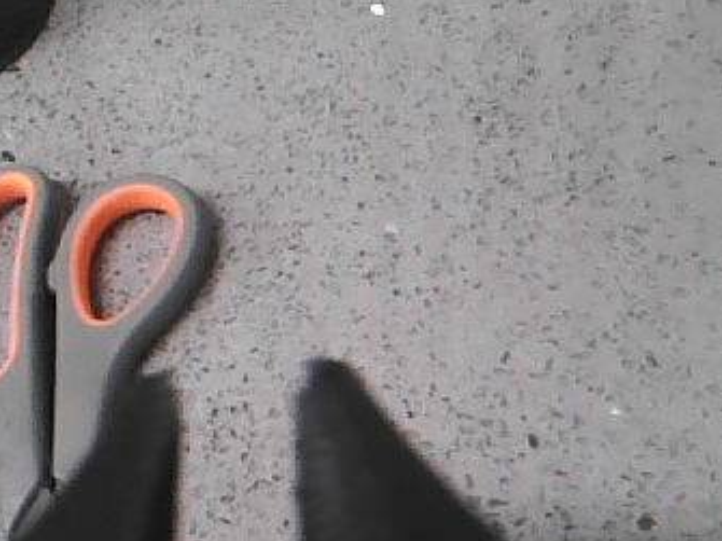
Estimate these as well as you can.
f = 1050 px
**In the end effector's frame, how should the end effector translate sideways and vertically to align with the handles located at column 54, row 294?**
0.048 m to the left / 0.059 m down

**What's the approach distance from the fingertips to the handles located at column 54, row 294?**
0.149 m

